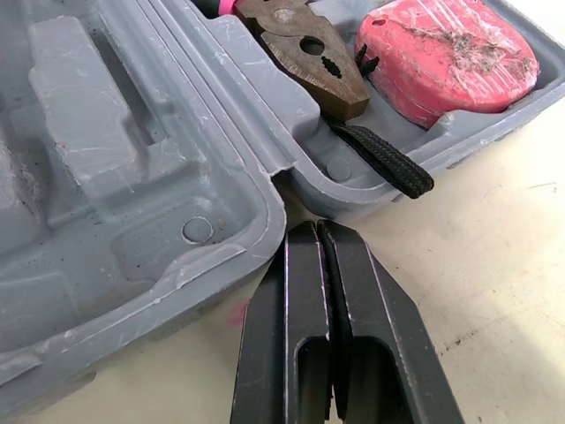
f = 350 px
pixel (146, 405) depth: 8.4cm
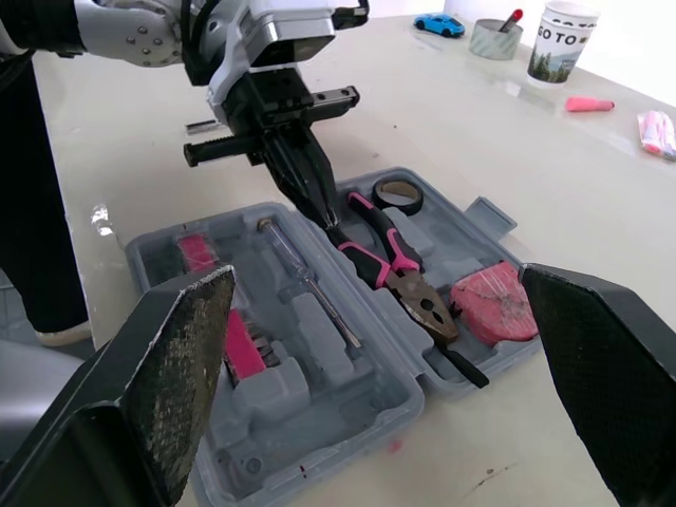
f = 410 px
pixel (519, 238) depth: 35.5cm
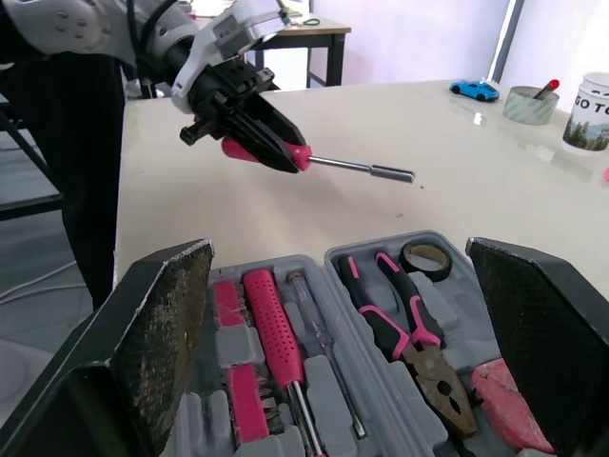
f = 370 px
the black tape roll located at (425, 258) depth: 32.9cm
